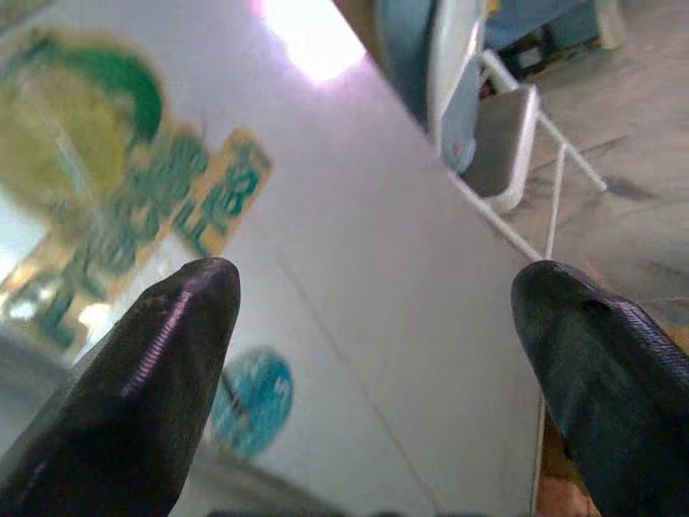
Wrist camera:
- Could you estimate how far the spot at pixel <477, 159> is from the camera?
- Estimated at 36.2 in.
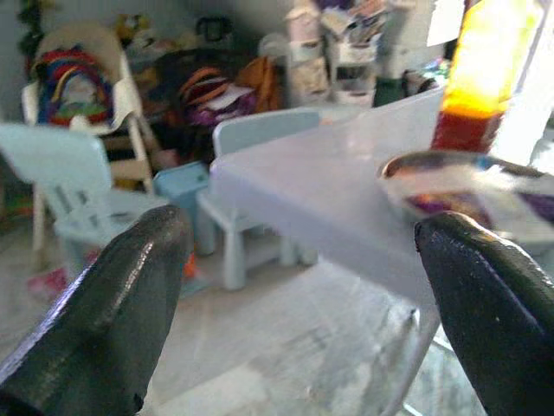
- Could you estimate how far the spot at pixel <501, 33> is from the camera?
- Estimated at 12.8 in.
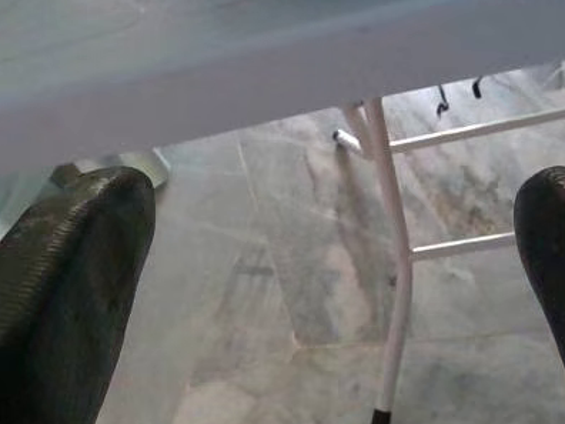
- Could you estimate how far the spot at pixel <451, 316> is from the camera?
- Estimated at 37.2 in.
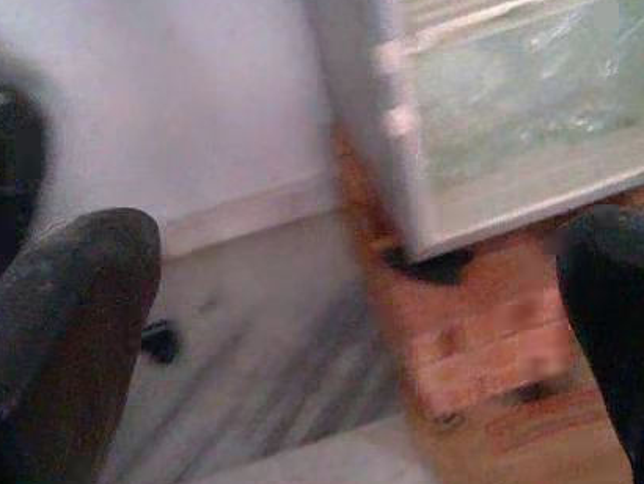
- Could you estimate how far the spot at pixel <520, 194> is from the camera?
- Estimated at 33.7 in.
